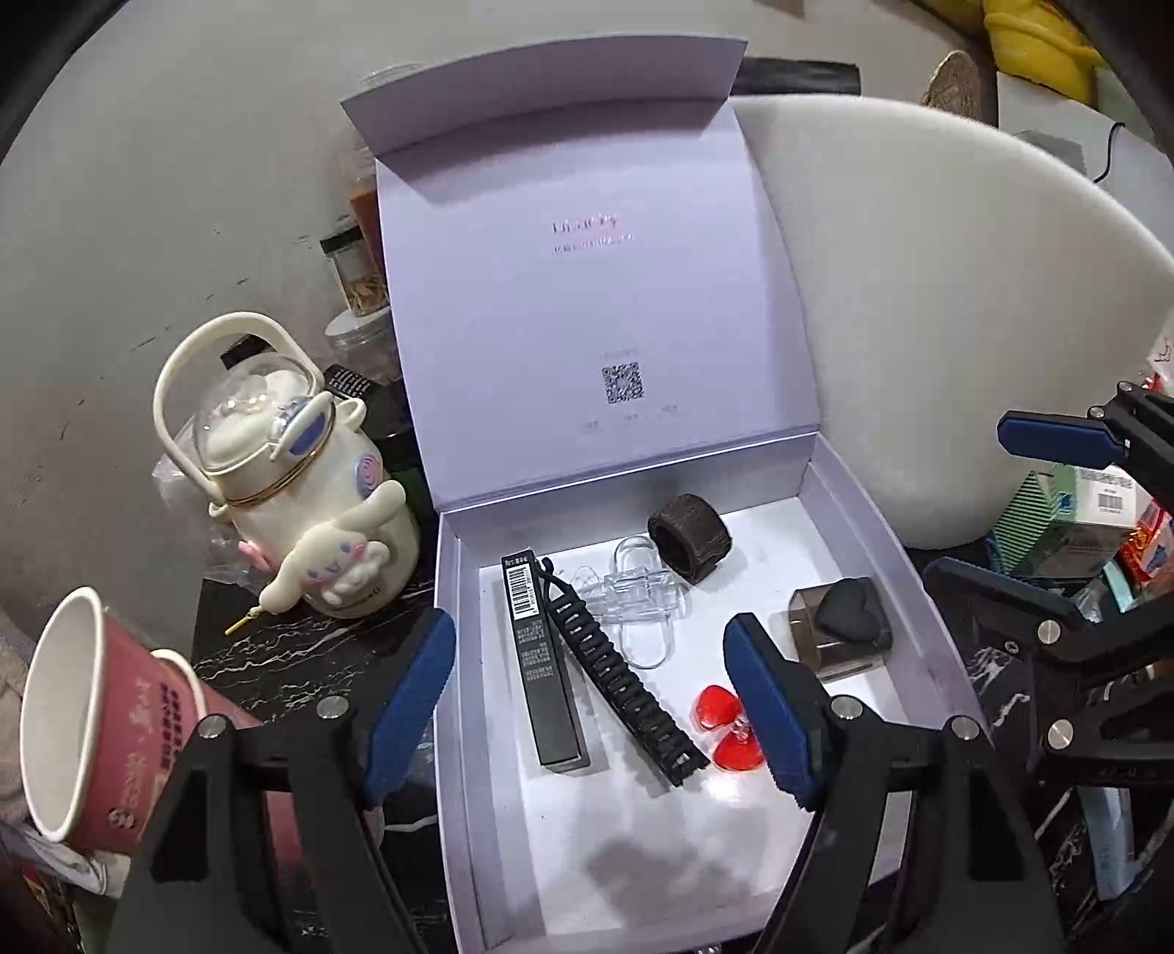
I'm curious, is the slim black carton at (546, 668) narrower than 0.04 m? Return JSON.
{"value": true}
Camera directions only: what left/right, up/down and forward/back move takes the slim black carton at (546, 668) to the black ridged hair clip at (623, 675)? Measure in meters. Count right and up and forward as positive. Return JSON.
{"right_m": 0.035, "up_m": 0.000, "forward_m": -0.008}
